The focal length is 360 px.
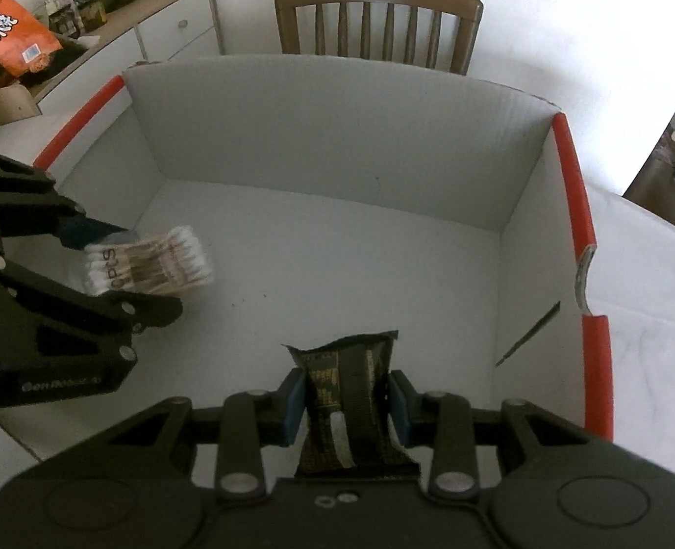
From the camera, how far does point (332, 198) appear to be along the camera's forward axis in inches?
10.12

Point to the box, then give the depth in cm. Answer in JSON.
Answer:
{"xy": [337, 129], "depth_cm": 20.4}

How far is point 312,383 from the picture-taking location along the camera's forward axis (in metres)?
0.130

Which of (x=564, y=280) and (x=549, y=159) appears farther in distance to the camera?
(x=549, y=159)

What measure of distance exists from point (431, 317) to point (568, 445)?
15.0 cm

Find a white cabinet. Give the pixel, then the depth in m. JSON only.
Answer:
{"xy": [161, 36], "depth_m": 0.638}

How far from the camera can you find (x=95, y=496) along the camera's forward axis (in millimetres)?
43

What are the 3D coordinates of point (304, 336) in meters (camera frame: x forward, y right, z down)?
(0.208, -0.019, 0.036)

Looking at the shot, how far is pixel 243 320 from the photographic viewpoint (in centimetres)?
21.4

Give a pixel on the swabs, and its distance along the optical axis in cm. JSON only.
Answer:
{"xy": [151, 264], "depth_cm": 17.9}

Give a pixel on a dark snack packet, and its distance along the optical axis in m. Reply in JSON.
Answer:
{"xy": [345, 399], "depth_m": 0.124}

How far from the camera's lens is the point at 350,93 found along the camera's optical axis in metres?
0.181

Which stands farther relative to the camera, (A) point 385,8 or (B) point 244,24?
(B) point 244,24

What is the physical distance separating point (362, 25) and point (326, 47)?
4.08 inches

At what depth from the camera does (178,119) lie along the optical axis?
0.220 meters

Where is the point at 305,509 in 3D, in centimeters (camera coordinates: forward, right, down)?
(4.9, -0.5, 3.7)

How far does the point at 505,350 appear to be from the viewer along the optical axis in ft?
0.594

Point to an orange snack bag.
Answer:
[9, 38]

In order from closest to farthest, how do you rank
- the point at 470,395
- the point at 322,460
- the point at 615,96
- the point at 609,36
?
the point at 322,460 < the point at 470,395 < the point at 609,36 < the point at 615,96

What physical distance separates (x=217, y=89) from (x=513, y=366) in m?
0.230

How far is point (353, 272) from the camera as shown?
229 mm

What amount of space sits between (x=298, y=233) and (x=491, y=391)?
0.520 ft
